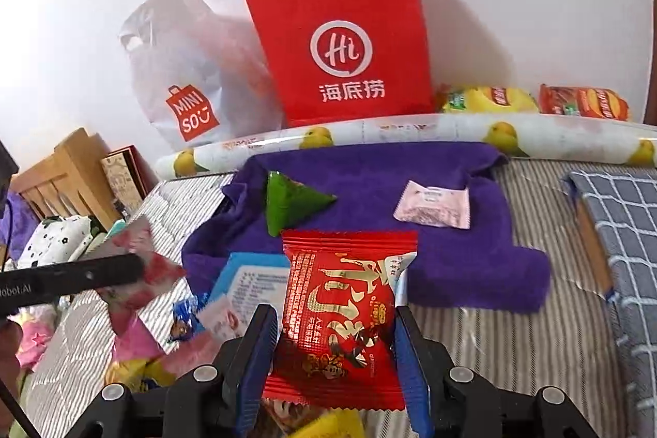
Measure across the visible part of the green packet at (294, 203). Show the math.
Real size ≈ 5.7 cm
Opposite edges: (283, 230), (303, 184)
Apparent size = √((303 - 283)² + (230 - 184)²) = 50 px
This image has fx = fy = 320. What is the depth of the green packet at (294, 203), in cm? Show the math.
Distance = focal length · real size / apparent size = 320 · 5.7 / 50 = 36.5 cm
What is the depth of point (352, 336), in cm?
10.3
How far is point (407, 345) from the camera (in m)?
0.094
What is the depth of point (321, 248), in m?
0.122
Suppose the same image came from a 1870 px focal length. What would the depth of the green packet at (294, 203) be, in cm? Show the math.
Distance = focal length · real size / apparent size = 1870 · 5.7 / 50 = 213.2 cm
